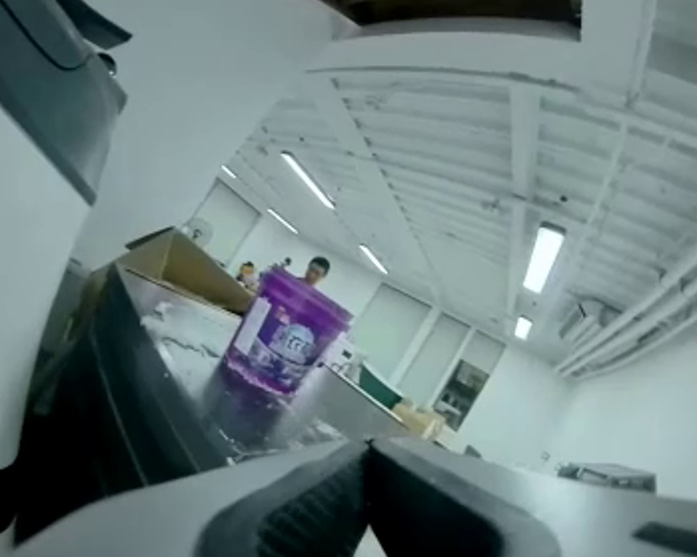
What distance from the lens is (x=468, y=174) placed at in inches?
95.33

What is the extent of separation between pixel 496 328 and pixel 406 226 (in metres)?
2.200

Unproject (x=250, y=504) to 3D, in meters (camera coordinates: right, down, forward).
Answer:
(-0.026, 0.057, 0.064)

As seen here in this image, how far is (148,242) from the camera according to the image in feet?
3.046

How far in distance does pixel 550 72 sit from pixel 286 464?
163.0 cm

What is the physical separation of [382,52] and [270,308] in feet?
5.786

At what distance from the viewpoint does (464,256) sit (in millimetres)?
3827

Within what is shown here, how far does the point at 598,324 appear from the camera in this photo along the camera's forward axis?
2531 millimetres

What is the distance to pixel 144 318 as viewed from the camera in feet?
1.187

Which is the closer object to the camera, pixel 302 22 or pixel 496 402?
pixel 302 22

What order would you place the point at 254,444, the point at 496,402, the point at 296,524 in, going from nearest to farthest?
the point at 296,524
the point at 254,444
the point at 496,402

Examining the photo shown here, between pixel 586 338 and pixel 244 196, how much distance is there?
5.416 metres

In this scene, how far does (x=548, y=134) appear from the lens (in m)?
1.572

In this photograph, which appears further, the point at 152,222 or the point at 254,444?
the point at 152,222

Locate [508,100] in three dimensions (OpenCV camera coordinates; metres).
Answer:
(0.967, -1.110, 1.570)

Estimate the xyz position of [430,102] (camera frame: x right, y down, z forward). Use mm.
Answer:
(580, -1284, 1975)

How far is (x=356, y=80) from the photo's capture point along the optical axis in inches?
85.58

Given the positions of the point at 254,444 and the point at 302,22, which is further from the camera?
the point at 302,22

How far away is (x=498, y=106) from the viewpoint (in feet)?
5.436

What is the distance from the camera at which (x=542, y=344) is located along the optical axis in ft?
12.896

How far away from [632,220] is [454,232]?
2028 millimetres

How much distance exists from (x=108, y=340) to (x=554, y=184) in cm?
249.7

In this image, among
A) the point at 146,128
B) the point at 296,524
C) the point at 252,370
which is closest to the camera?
the point at 296,524
